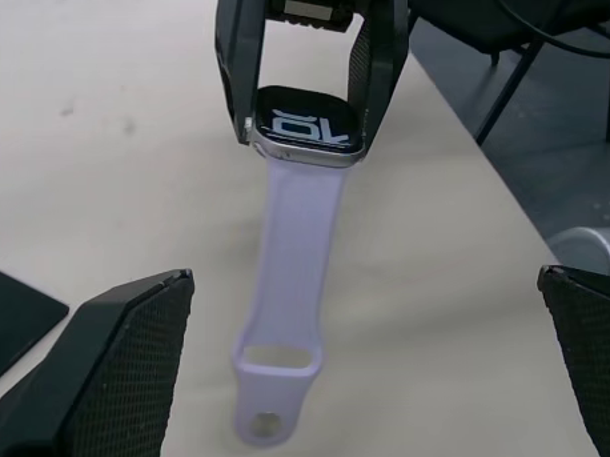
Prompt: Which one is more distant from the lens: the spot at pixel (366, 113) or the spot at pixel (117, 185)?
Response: the spot at pixel (117, 185)

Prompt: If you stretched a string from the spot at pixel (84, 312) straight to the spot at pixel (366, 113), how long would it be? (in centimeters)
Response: approximately 11.6 centimetres

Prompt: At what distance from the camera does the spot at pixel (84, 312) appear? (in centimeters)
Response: approximately 7.7 centimetres

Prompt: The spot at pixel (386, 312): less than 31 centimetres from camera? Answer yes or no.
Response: yes

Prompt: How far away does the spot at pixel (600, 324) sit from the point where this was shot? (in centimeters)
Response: approximately 8.0 centimetres

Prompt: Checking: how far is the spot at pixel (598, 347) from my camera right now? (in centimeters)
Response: approximately 8.1 centimetres

